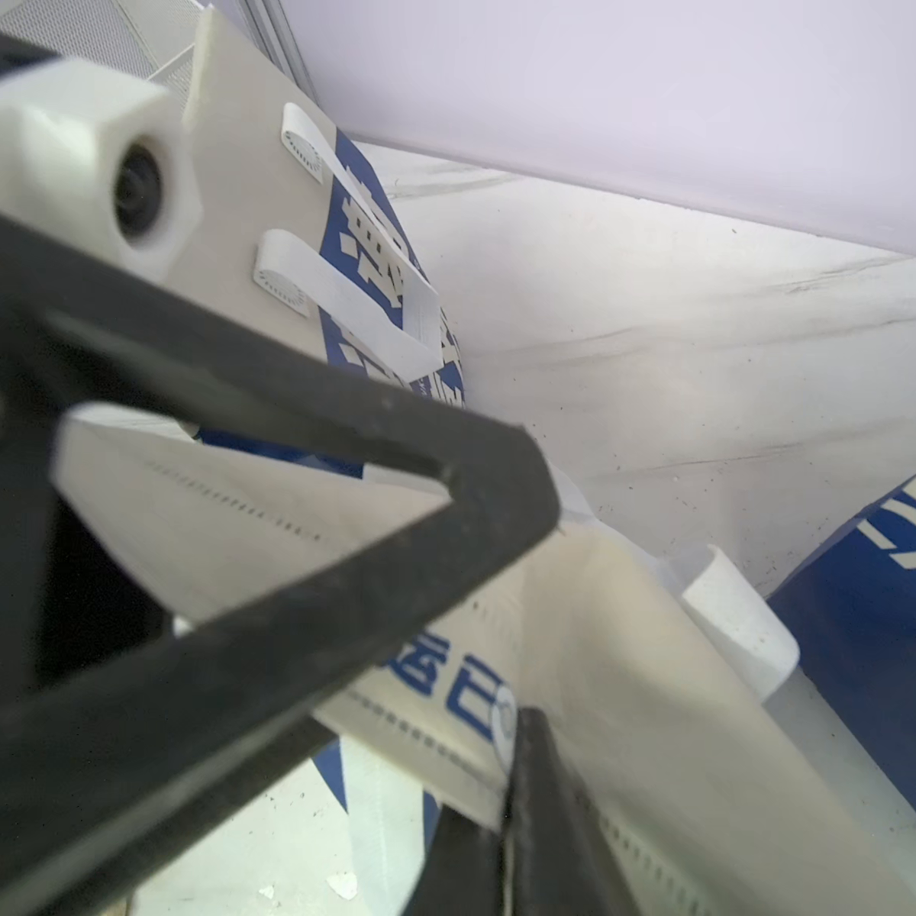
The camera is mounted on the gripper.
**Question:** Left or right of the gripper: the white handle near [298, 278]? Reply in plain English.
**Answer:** Measured against the claw, the white handle near [298, 278] lies left.

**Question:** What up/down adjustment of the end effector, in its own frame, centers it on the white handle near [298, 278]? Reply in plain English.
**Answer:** The up/down offset of the white handle near [298, 278] from the tool axis, in the tool frame, is 0.050m up.

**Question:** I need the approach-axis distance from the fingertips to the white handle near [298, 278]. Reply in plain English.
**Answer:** The gripper's remaining advance to be level with the white handle near [298, 278] is 0.166m.

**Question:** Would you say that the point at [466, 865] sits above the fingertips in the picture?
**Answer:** No.

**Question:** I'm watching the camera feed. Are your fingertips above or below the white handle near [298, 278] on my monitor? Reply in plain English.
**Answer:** In the camera image, the fingertips are below the white handle near [298, 278].

